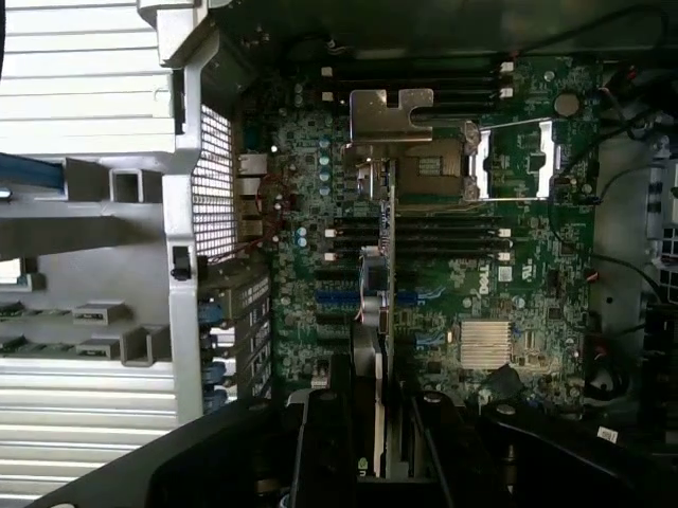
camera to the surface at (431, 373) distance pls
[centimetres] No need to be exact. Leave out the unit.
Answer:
38
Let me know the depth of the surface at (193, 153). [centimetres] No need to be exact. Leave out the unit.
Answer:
24
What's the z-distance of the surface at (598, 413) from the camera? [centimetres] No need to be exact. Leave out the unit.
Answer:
37
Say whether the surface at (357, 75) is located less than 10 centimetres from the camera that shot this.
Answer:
Nope.
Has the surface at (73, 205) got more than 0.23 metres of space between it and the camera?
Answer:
Yep.
